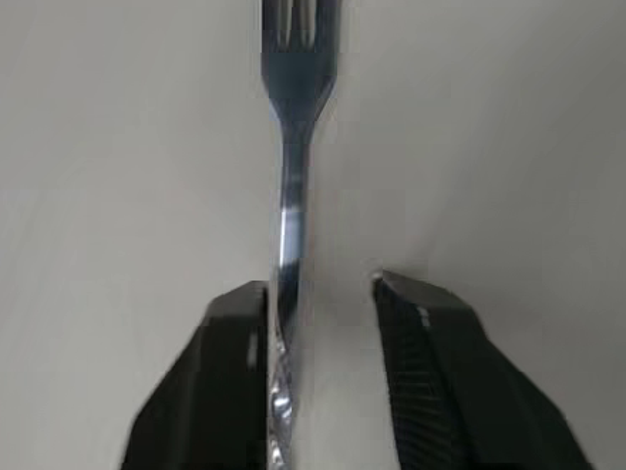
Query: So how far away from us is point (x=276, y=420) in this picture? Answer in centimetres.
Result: Around 10.9 cm.
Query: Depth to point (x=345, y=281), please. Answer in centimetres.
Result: Around 10.7 cm.
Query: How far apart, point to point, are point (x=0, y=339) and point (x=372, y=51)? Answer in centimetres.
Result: Around 10.3 cm.
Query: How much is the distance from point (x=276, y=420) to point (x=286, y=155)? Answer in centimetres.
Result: Around 5.2 cm.
